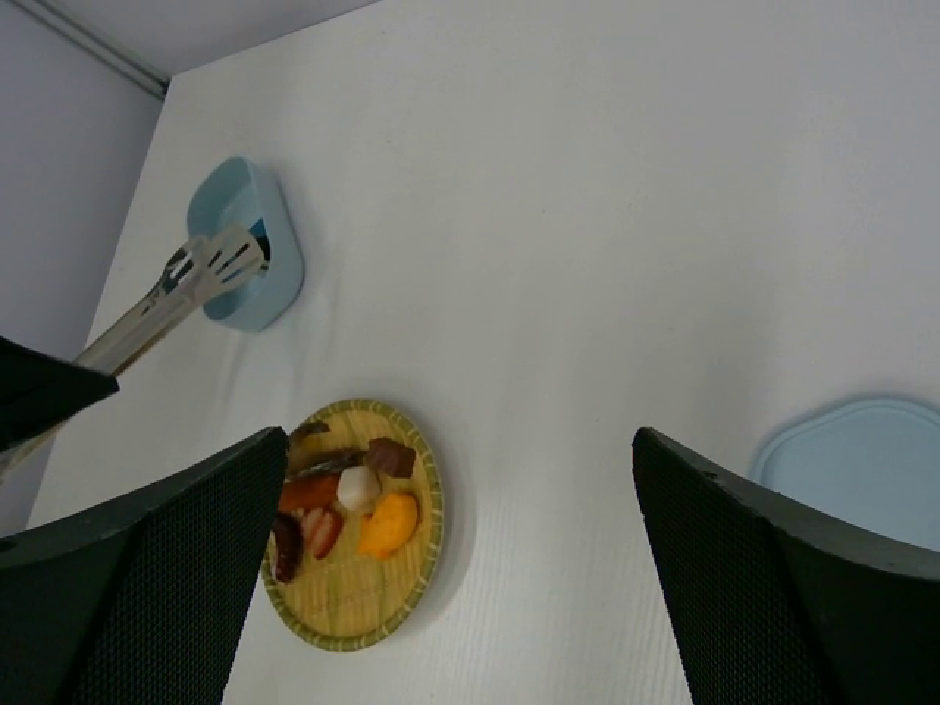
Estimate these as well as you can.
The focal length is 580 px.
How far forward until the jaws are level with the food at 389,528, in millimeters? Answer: 82 millimeters.
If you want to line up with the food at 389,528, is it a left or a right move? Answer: Left.
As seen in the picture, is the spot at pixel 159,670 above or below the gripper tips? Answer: Below.
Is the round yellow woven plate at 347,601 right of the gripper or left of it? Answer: Left.
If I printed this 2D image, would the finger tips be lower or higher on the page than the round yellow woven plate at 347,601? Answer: Higher.
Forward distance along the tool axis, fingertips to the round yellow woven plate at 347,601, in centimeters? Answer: 5.0 centimeters.
